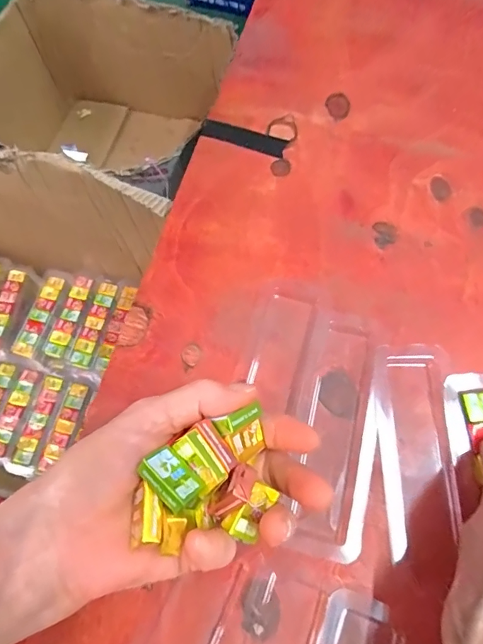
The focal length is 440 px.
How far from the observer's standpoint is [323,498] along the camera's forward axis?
18.8cm

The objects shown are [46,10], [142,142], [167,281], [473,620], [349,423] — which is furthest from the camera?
[142,142]

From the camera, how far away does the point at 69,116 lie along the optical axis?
1.35 metres

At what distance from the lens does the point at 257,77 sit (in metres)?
0.38

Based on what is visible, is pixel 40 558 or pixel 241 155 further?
pixel 241 155

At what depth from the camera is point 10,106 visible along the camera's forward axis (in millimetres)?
1215

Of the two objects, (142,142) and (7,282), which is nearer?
(7,282)

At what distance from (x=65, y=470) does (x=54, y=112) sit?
143.3cm

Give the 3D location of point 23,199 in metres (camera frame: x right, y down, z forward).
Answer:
(-0.263, -0.148, 0.531)

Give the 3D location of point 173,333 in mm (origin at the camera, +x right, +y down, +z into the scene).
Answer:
(-45, 7, 288)

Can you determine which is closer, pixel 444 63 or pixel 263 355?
pixel 263 355

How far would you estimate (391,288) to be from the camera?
0.29 meters

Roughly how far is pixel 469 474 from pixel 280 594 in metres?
0.12

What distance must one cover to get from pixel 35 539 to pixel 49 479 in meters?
0.02

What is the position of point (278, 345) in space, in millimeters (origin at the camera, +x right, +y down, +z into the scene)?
(24, 15, 281)

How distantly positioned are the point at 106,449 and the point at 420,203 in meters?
0.27

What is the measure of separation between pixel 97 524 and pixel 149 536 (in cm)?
2.4

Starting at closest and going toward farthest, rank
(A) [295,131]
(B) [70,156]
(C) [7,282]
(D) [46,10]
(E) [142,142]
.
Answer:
(A) [295,131]
(B) [70,156]
(C) [7,282]
(D) [46,10]
(E) [142,142]

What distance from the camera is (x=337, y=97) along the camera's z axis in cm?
36.0

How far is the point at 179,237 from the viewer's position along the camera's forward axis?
31.1 centimetres

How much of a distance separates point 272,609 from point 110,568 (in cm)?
9.9

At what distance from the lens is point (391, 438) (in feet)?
0.86

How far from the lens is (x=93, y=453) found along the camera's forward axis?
0.612 feet
